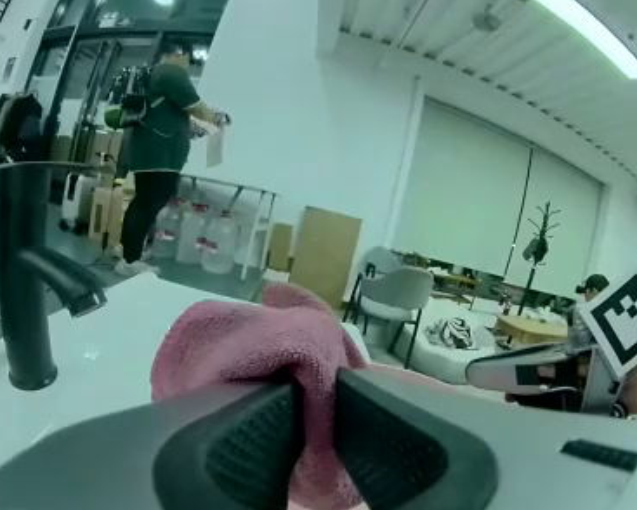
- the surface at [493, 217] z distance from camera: 3.1 m
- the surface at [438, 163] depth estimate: 2.9 m
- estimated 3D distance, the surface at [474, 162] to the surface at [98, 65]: 5.3 m
